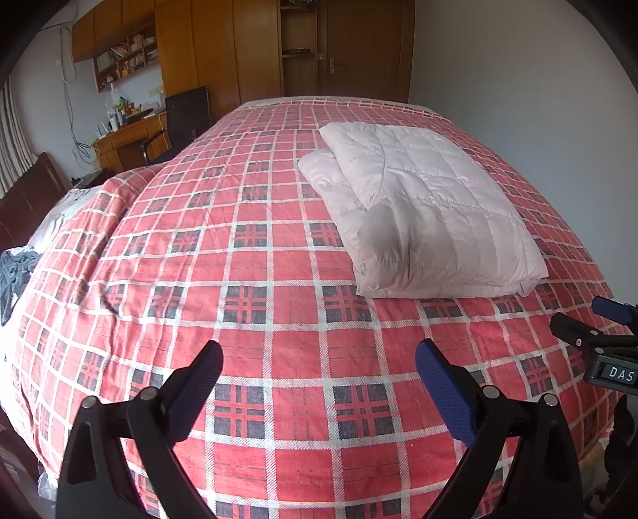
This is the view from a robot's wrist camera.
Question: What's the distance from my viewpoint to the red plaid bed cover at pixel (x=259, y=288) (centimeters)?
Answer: 24.0 cm.

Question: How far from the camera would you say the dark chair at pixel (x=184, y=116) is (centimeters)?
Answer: 159.6 cm.

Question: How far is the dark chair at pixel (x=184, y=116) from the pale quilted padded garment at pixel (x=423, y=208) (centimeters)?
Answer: 231.8 cm.

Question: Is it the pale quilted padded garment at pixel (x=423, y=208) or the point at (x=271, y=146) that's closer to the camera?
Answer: The pale quilted padded garment at pixel (x=423, y=208).

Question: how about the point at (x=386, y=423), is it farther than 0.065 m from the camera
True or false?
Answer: True.

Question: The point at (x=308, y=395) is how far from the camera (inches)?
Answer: 6.7 in.

